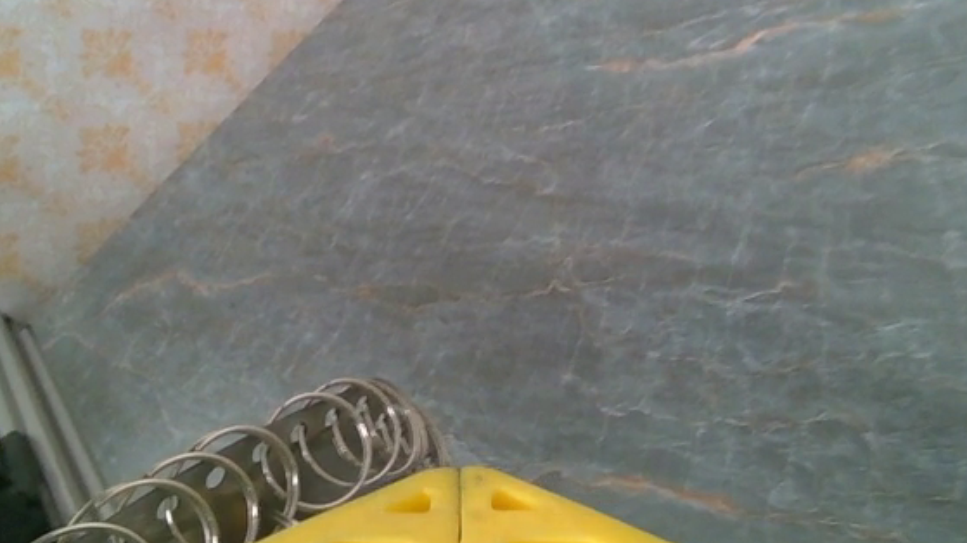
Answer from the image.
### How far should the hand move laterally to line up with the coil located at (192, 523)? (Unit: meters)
0.044 meters left.

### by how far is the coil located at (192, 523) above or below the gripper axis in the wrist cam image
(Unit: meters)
The coil located at (192, 523) is 0.014 meters down.

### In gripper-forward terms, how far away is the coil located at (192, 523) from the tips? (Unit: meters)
Something like 0.008 meters.

